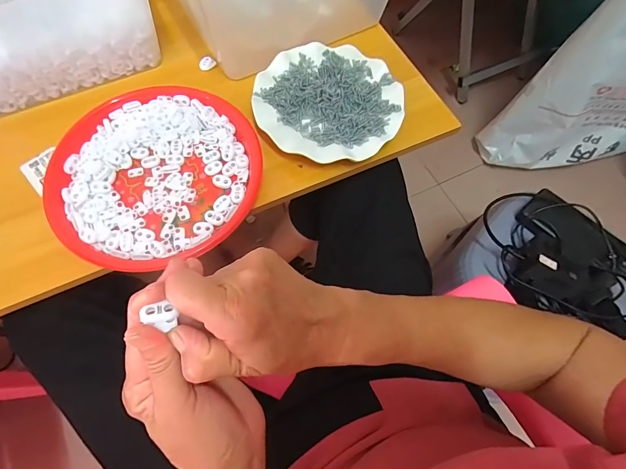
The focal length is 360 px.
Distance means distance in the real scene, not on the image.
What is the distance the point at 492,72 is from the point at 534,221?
590 millimetres

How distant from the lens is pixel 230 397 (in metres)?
0.243

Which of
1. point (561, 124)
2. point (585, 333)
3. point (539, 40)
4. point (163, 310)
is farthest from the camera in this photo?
point (539, 40)

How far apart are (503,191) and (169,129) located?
2.872 feet

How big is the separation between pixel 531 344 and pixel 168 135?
41.9 cm

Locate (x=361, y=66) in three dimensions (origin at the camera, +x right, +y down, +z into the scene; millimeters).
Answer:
(61, -218, 481)

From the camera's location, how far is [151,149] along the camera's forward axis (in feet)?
1.395

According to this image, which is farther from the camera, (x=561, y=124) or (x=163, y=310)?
(x=561, y=124)

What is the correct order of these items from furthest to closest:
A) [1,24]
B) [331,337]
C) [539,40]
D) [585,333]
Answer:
1. [539,40]
2. [1,24]
3. [585,333]
4. [331,337]

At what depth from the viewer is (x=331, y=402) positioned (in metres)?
0.472

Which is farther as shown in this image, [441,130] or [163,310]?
[441,130]

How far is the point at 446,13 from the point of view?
992 mm

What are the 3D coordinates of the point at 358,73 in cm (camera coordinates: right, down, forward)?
(5.6, -20.7, 47.8)

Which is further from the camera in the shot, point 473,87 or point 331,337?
point 473,87

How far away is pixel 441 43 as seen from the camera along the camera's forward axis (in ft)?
3.506

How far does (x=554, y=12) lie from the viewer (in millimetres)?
971

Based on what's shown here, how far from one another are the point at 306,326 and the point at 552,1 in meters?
1.145

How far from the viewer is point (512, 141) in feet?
3.042

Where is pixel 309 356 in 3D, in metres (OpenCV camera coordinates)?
(-0.003, 0.077, 0.229)

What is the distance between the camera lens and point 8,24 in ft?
1.338

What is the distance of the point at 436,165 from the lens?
3.248 feet

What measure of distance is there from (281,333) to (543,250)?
0.498 meters

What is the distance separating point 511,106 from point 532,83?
0.073 meters
